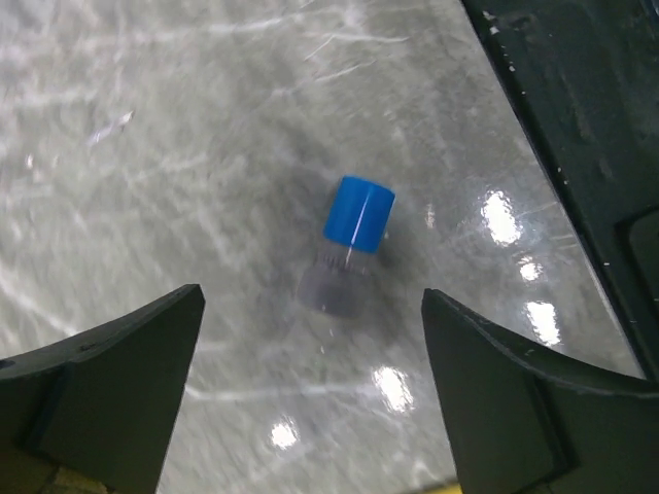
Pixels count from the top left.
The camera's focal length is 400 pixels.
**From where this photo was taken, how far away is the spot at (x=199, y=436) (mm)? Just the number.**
236

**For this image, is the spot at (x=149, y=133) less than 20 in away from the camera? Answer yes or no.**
yes

